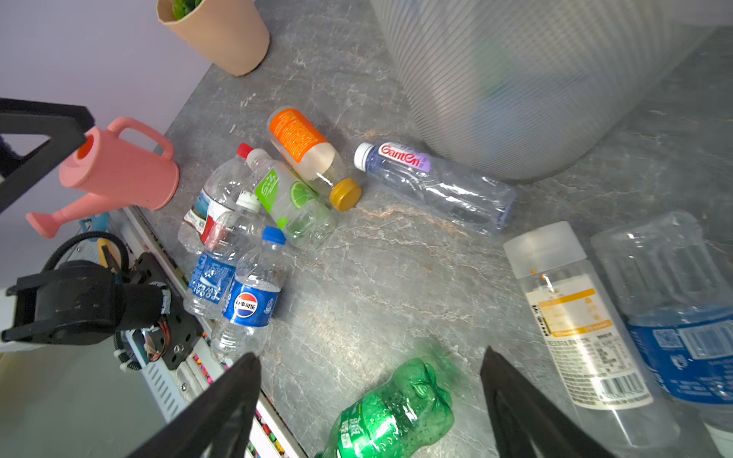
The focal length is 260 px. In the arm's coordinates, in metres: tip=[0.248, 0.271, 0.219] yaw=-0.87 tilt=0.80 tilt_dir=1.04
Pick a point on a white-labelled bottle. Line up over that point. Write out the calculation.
White-labelled bottle: at (575, 316)
Spot straight below the gripper: (430, 321)
Gap right in the picture: about 0.118 m
Gap up in the picture: about 0.008 m
Picture right, in the arm's axes = (cos(yaw), sin(yaw)) = (cos(-0.87), sin(-0.87)) = (0.645, -0.764)
Picture up, in the arm's axes = (-sin(yaw), cos(yaw)) = (0.764, 0.645)
Move = gap right * picture right + gap up * picture up = 0.118 * (0.645, -0.764) + 0.008 * (0.764, 0.645) = (0.082, -0.085) m
New position = tip + move = (0.248, 0.271) + (0.082, -0.085) = (0.330, 0.186) m
Length of the move = sqrt(0.082^2 + (-0.085)^2) = 0.118 m
Lined up to begin with (within 0.02 m)? 0.118 >= 0.02, so no
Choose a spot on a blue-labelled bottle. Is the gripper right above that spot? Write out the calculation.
Blue-labelled bottle: at (674, 301)
Spot straight below the gripper: (430, 321)
Gap right in the picture: about 0.180 m
Gap up in the picture: about 0.018 m
Picture right, in the arm's axes = (cos(yaw), sin(yaw)) = (cos(-0.87), sin(-0.87)) = (0.645, -0.764)
Picture up, in the arm's axes = (-sin(yaw), cos(yaw)) = (0.764, 0.645)
Move = gap right * picture right + gap up * picture up = 0.180 * (0.645, -0.764) + 0.018 * (0.764, 0.645) = (0.130, -0.126) m
New position = tip + move = (0.248, 0.271) + (0.130, -0.126) = (0.378, 0.145) m
Length of the move = sqrt(0.130^2 + (-0.126)^2) = 0.181 m
Lined up (within 0.02 m)? 0.181 >= 0.02, so no
